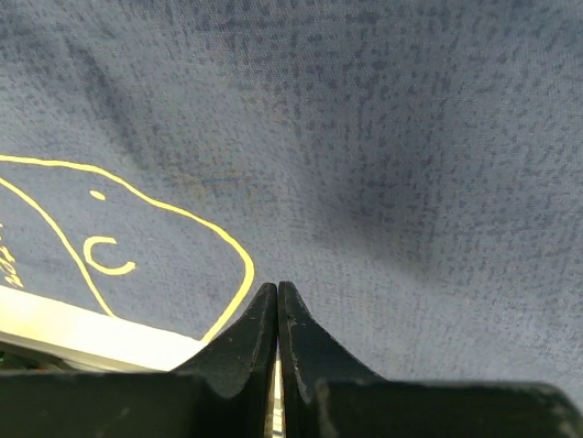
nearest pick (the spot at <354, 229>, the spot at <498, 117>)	the spot at <498, 117>
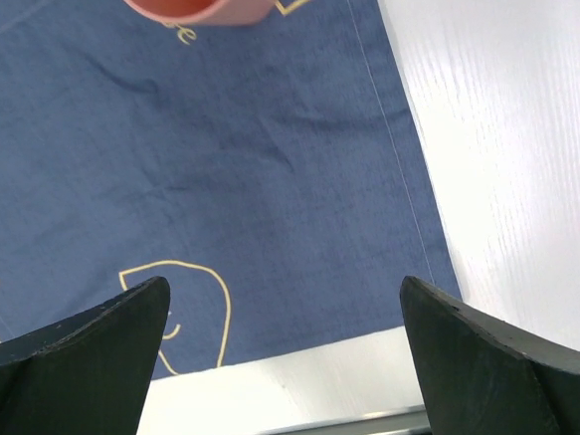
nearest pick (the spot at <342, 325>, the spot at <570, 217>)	the spot at <570, 217>
